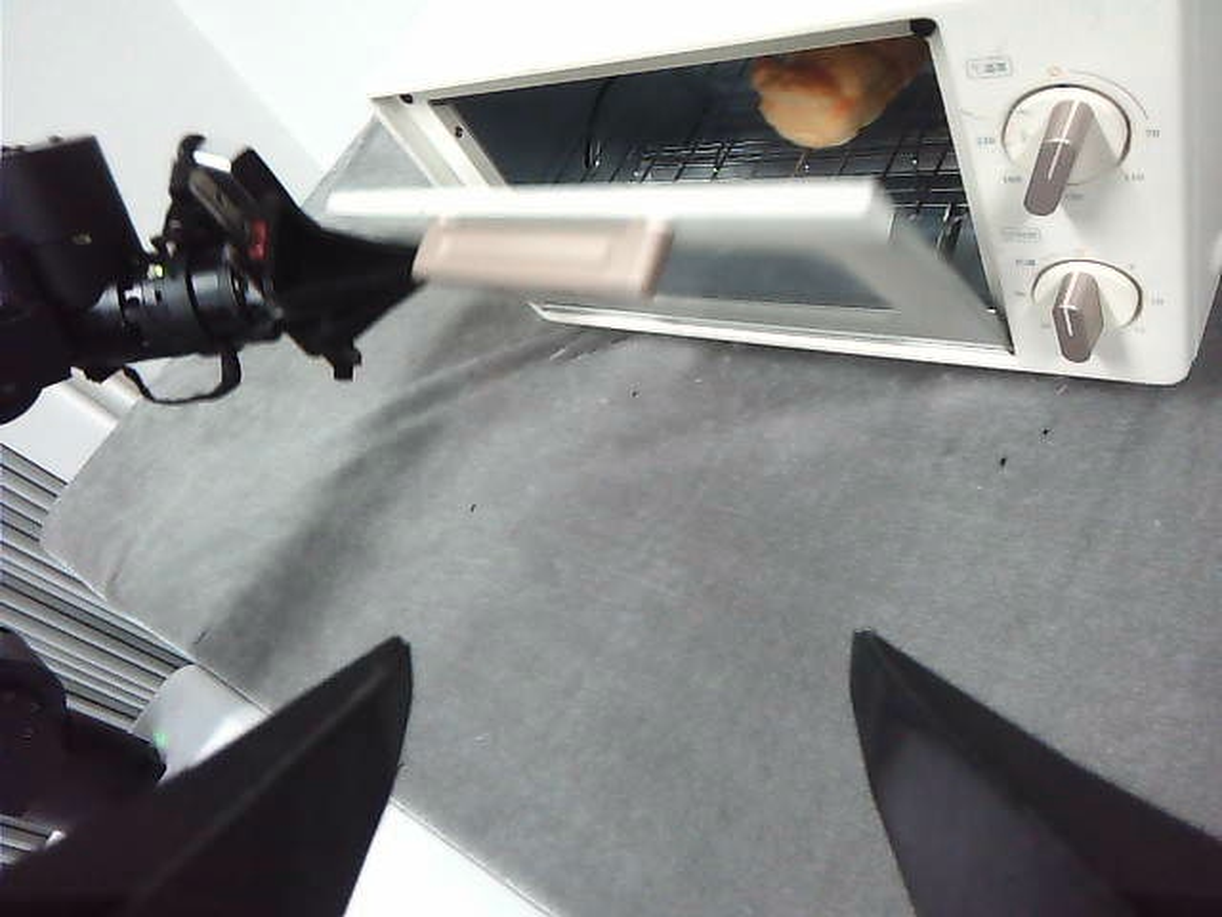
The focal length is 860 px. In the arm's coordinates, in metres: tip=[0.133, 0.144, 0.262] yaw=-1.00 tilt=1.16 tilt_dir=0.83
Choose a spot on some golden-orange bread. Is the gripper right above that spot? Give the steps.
Golden-orange bread: at (821, 94)
Spot straight below the gripper: below the picture
Offset right in the picture ≈ 0.041 m
Offset up in the picture ≈ 0.289 m
Picture right, in the arm's axes = (cos(yaw), sin(yaw)) = (cos(-1.00), sin(-1.00)) = (0.540, -0.841)
Picture up, in the arm's axes = (-sin(yaw), cos(yaw)) = (0.841, 0.540)
Move = offset right × picture right + offset up × picture up = 0.041 × (0.540, -0.841) + 0.289 × (0.841, 0.540) = (0.265, 0.122) m
Goal = tip + move = (0.133, 0.144) + (0.265, 0.122) = (0.398, 0.266) m
Length of the move = √(0.265² + 0.122²) = 0.292 m
Lined up (within 0.02 m)? 0.292 ≥ 0.02, so no
